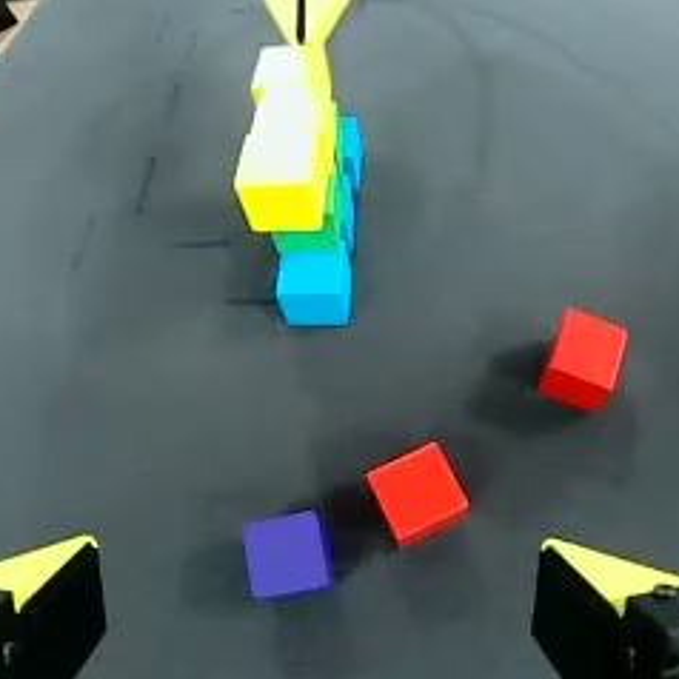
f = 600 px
From the camera's perspective, is 'to the right of the purple cube at (283, 546)' a wrong description of where the red cube at (589, 343) is?
[A] yes [B] no
B
To get the red cube at (589, 343) more centred, should the arm rotate the camera a bit right?
[A] yes [B] no
A
